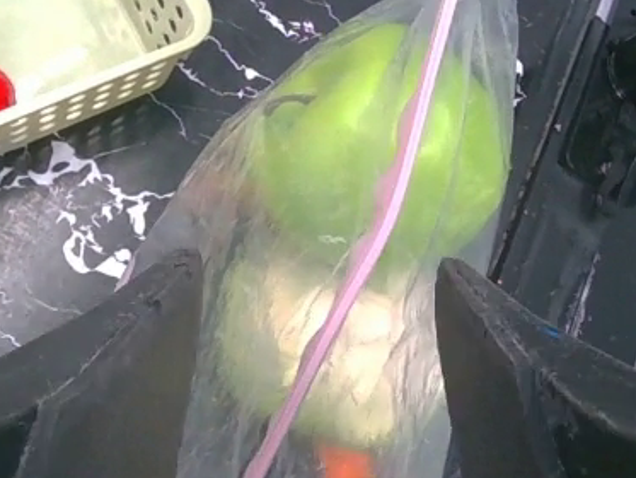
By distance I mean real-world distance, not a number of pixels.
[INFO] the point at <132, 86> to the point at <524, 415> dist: 344 millimeters
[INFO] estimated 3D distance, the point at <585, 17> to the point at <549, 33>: 40 millimeters
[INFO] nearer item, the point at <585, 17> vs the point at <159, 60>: the point at <159, 60>
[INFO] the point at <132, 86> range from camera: 390 millimeters
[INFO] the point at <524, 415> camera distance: 86 millimeters
